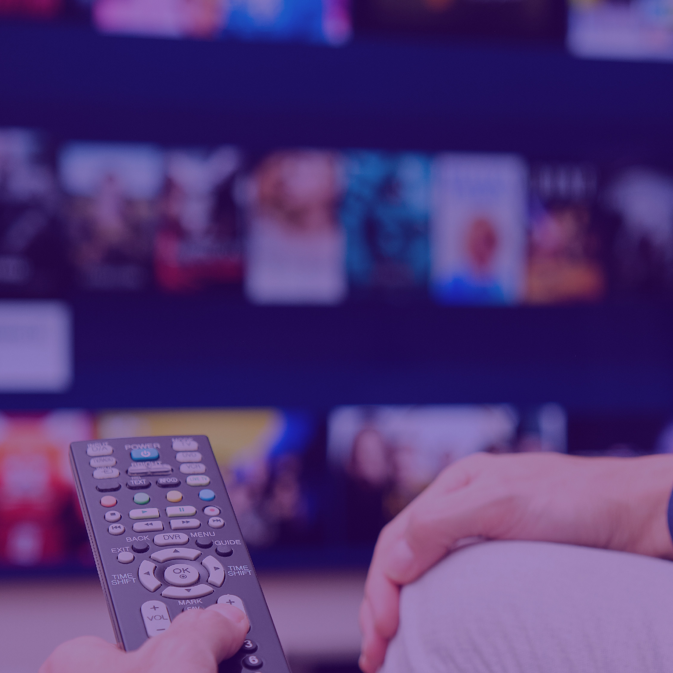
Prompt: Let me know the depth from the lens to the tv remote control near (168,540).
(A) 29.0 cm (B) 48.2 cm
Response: (B) 48.2 cm

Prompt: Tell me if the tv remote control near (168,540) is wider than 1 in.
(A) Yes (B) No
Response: (A) Yes

